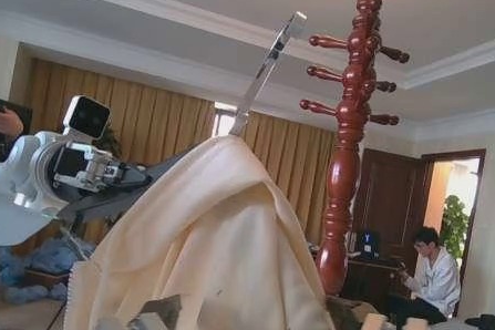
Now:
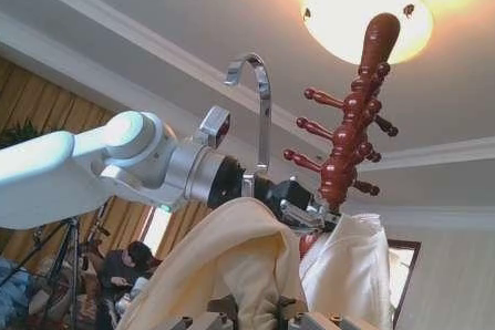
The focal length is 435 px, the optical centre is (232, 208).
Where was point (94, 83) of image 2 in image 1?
[127, 63]
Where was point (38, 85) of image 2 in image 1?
[77, 77]
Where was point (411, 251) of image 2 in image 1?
[477, 160]
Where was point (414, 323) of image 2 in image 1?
[489, 234]
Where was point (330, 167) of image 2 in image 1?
[343, 109]
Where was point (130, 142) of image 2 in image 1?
moved
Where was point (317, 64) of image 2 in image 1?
out of view
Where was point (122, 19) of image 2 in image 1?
out of view
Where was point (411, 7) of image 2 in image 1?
out of view
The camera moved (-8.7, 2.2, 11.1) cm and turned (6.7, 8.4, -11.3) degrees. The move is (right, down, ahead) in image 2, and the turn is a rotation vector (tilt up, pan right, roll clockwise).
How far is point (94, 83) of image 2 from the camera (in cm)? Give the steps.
In image 1: (127, 63)
Lens distortion: small
With the camera's turn undone = (127, 63) rotated by (-6.7, -8.4, 11.3) degrees = (88, 89)
Shift in x = 88 - 94 = -6 px, too small to triangulate
Estimated depth ≈ 433.0 cm
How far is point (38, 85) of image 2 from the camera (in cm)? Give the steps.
In image 1: (77, 77)
Lens distortion: small
With the camera's turn undone = (77, 77) rotated by (-6.7, -8.4, 11.3) degrees = (33, 90)
Shift in x = 33 - 38 = -5 px, too small to triangulate
Estimated depth ≈ 458.3 cm
